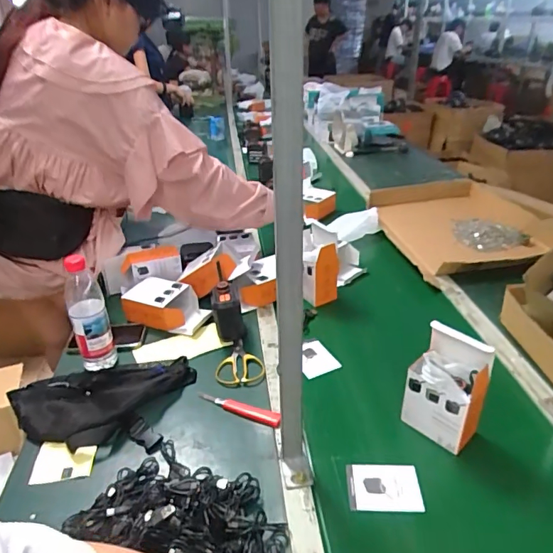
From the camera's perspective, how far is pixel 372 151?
2147 millimetres

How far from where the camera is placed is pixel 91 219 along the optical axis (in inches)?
44.85

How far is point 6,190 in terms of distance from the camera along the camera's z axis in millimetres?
1095

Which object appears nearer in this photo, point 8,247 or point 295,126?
point 295,126

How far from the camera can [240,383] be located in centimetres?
81.5

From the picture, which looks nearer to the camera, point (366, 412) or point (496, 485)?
point (496, 485)

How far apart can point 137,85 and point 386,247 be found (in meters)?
0.729

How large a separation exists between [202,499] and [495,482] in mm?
411

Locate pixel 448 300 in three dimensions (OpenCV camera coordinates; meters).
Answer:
(0.383, 0.053, 1.021)

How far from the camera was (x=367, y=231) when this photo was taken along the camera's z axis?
1.346 metres

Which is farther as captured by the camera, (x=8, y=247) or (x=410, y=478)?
(x=8, y=247)

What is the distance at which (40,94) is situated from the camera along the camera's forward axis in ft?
3.188

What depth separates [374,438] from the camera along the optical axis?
713 mm

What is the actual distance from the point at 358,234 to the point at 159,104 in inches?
25.81

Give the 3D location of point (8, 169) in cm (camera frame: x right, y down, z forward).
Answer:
(-58.5, -23.3, 99.7)

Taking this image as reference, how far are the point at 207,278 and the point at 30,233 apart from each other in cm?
49.7

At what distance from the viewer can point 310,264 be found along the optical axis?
3.319 ft

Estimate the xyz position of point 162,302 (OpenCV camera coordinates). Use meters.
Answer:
(-0.239, 0.054, 0.960)

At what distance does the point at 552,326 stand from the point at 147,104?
0.909m

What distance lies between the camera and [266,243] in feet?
3.889

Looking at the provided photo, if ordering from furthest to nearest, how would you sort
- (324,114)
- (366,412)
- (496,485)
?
(324,114)
(366,412)
(496,485)

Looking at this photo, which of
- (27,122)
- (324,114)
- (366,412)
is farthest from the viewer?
(324,114)

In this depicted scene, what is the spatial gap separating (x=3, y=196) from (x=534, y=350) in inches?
48.48
